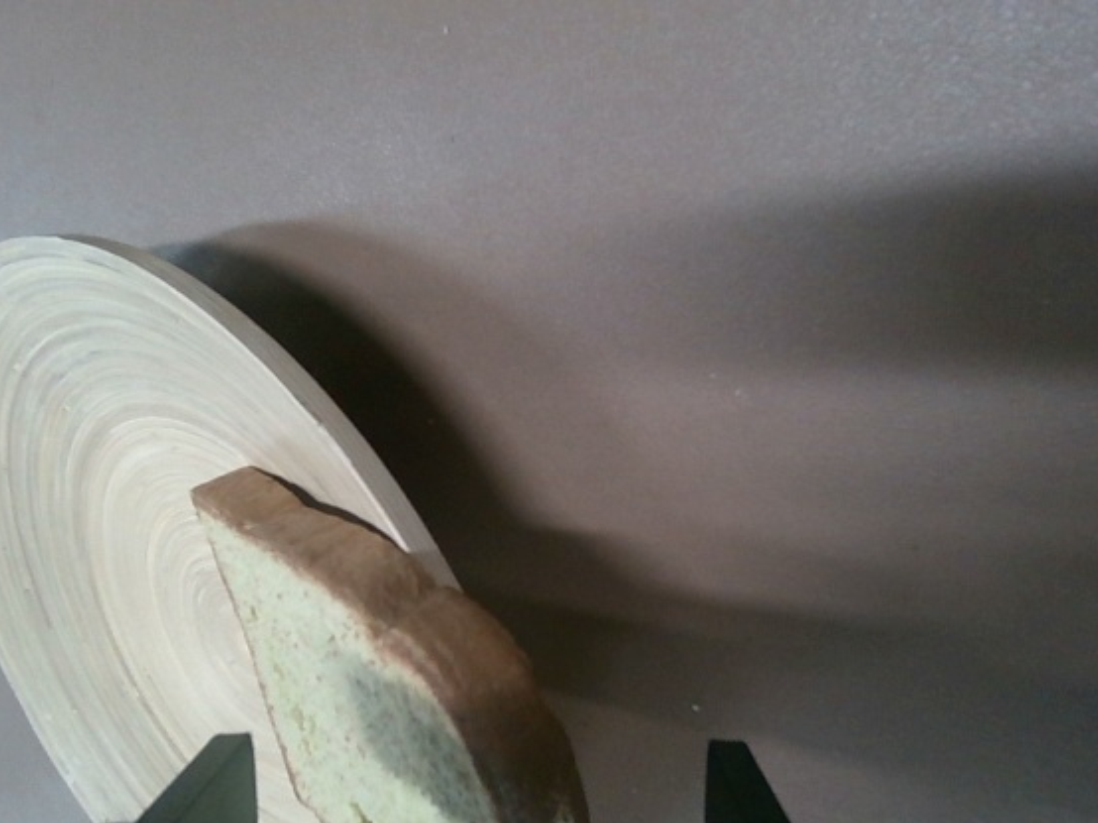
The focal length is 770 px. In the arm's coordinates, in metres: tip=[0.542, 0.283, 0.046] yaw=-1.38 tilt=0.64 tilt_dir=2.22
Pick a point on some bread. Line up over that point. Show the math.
Bread: at (421, 724)
Going straight down, the gripper lands at: (487, 758)
Error right in the image ≈ -0.005 m
Error up in the image ≈ 0.017 m
Image right, in the arm's axes = (cos(yaw), sin(yaw)) = (cos(-1.38), sin(-1.38)) = (0.190, -0.982)
Image up, in the arm's axes = (-sin(yaw), cos(yaw)) = (0.982, 0.190)
Move = error right × image right + error up × image up = -0.005 × (0.190, -0.982) + 0.017 × (0.982, 0.190) = (0.016, 0.008) m
New position = tip + move = (0.542, 0.283) + (0.016, 0.008) = (0.558, 0.291) m
Distance to move = √(0.016² + 0.008²) = 0.018 m
Already lined up (within 0.02 m)? 0.018 < 0.02, so yes
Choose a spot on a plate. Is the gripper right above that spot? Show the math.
Plate: at (58, 457)
Going straight down, the gripper lands at: (487, 758)
Error right in the image ≈ -0.226 m
Error up in the image ≈ 0.015 m
Image right, in the arm's axes = (cos(yaw), sin(yaw)) = (cos(-1.38), sin(-1.38)) = (0.190, -0.982)
Image up, in the arm's axes = (-sin(yaw), cos(yaw)) = (0.982, 0.190)
Move = error right × image right + error up × image up = -0.226 × (0.190, -0.982) + 0.015 × (0.982, 0.190) = (-0.028, 0.225) m
New position = tip + move = (0.542, 0.283) + (-0.028, 0.225) = (0.514, 0.508) m
Distance to move = √((-0.028)² + 0.225²) = 0.227 m
Lined up (within 0.02 m)? 0.227 ≥ 0.02, so no
